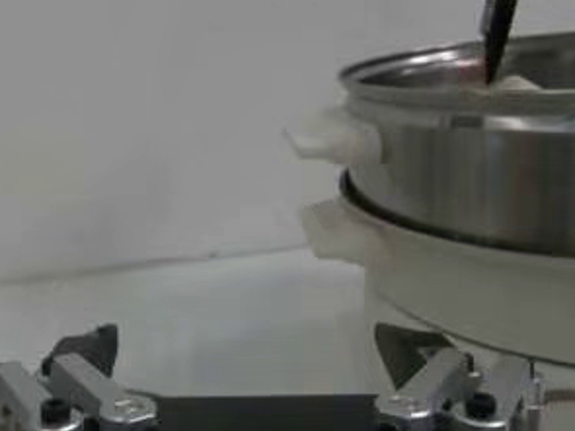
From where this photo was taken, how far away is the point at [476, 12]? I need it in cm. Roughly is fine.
68
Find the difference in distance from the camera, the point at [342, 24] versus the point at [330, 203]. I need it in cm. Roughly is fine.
25
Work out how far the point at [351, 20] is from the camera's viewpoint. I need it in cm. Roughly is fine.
66
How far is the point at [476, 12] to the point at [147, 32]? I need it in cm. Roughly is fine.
34
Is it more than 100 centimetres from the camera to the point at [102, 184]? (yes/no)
no
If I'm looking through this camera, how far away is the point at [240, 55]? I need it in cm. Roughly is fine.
66
